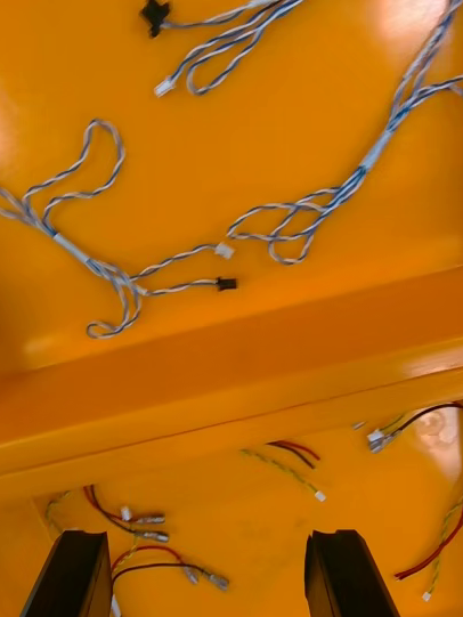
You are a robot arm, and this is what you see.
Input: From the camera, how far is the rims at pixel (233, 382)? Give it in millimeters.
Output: The rims at pixel (233, 382) sits about 193 millimeters away.
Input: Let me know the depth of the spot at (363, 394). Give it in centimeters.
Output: The spot at (363, 394) sits about 19.3 centimeters away.
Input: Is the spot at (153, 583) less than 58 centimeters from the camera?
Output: Yes
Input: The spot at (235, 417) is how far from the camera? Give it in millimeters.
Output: Its depth is about 193 millimeters.
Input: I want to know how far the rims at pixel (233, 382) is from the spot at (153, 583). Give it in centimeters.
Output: Straight line: 20.2 centimeters.
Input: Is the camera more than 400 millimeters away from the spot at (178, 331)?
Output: No
